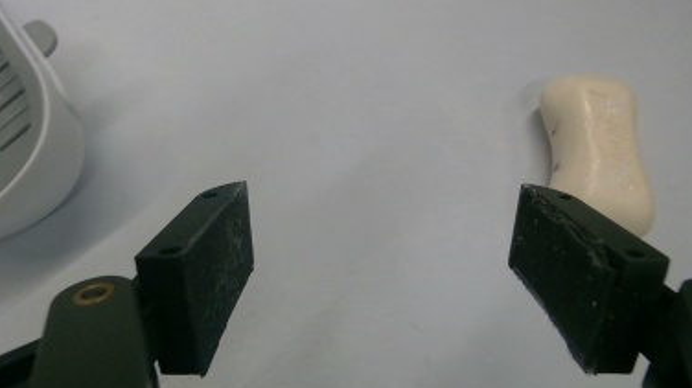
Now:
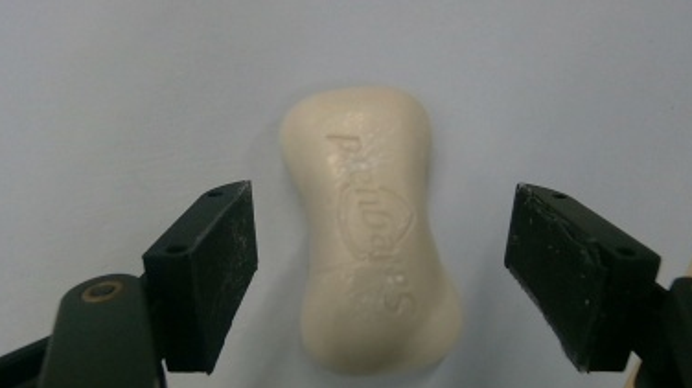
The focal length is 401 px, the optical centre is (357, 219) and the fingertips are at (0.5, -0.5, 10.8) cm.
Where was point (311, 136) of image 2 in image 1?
[577, 89]
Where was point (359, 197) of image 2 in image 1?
[606, 125]
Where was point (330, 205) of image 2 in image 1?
[587, 125]
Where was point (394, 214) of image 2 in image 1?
[625, 139]
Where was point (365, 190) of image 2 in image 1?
[609, 122]
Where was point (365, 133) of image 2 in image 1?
[610, 94]
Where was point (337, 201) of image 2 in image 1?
[593, 124]
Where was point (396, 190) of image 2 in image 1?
[627, 127]
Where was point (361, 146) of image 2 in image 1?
[607, 100]
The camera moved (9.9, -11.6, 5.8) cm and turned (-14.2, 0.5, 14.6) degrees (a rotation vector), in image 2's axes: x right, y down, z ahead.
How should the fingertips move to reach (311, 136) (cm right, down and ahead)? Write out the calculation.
In image 1: (577, 89)
Lens distortion: small
With the camera's turn undone = (577, 89) rotated by (14.2, -0.5, -14.6) degrees = (545, -93)
Shift in x = 545 - 311 = 234 px
Pixels from centre = 545 - 357 = 188 px
Depth = (focal length × move right - pixels from centre × move ahead) / shift = (401 × 9.9 - 188 × 5.8) / 234 = (3969.9 - 1090.4) / 234 = 2879.5 / 234 = 12.3 cm
Right of the camera = (x - centre x) × depth / focal length = (311 - 357) × 12.3 / 401 = -1.4 cm
Down from the camera = (y - centre y) × depth / focal length = (136 - 219) × 12.3 / 401 = -2.5 cm
From the fingertips = (right, down, depth) - fingertips = (-1.4, -2.5, 12.3) - (0.5, -0.5, 10.8) = (-1.9, -2.0, 1.5) cm
Would the fingertips close on that exact spot? no
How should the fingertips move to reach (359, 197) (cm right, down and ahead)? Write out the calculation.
In image 1: (606, 125)
Lens distortion: small
With the camera's turn undone = (606, 125) rotated by (14.2, -0.5, -14.6) degrees = (582, -56)
Shift in y = -56 - 197 = -253 px
Pixels from centre = -56 - 219 = -275 px
Depth = (focal length × move down - pixels from centre × move ahead) / shift = (401 × (-11.6) - (-275) × 5.8) / (-253) = (-4651.6 - (-1595)) / (-253) = -3056.6 / (-253) = 12.1 cm
Right of the camera = (x - centre x) × depth / focal length = (359 - 357) × 12.1 / 401 = 0.1 cm
Down from the camera = (y - centre y) × depth / focal length = (197 - 219) × 12.1 / 401 = -0.7 cm
From the fingertips = (right, down, depth) - fingertips = (0.1, -0.7, 12.1) - (0.5, -0.5, 10.8) = (-0.4, -0.2, 1.3) cm
Would the fingertips close on that exact spot? maybe
